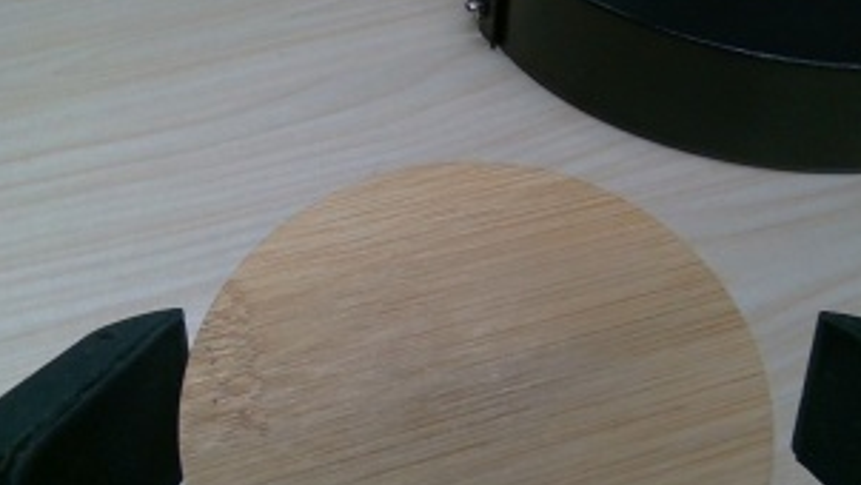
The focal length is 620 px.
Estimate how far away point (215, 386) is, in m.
0.08
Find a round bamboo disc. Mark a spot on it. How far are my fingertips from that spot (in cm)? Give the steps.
Where the fingertips would meet: pixel (492, 341), depth ≈ 11.4 cm
Round bamboo disc: pixel (477, 403), depth ≈ 7.4 cm
Forward = object depth - fingertip depth = 7.4 - 11.4 = -4.0 cm
Right of the fingertips ≈ -0.5 cm
Down from the fingertips ≈ 0.5 cm
Total distance = √(forward² + right² + down²) = √((-4.0)² + (-0.5)² + 0.5²) = 4.1 cm
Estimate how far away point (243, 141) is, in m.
0.23
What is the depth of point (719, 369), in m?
0.07
